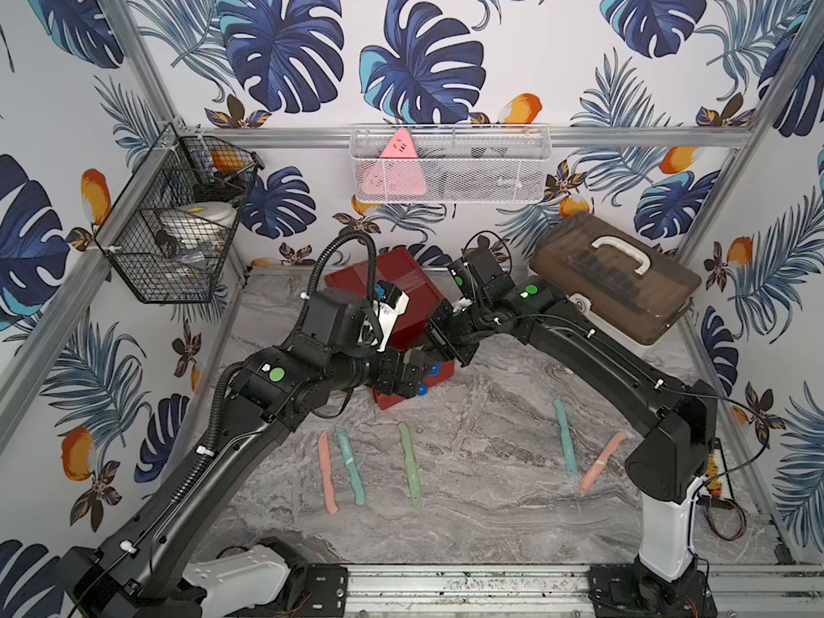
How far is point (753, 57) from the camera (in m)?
0.848
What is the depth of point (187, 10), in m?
0.785
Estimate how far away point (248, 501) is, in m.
0.859
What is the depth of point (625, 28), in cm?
81.0
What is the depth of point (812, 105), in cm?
81.9
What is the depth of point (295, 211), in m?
1.143
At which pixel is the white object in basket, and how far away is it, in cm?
(204, 226), 82.0 cm
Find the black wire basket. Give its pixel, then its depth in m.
(170, 233), 0.832 m
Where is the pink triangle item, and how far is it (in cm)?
(399, 172), 91.7 cm
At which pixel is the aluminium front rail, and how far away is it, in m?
(377, 593), 0.773 m
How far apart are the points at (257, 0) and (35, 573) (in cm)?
93.6
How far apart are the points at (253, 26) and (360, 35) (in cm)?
18.6
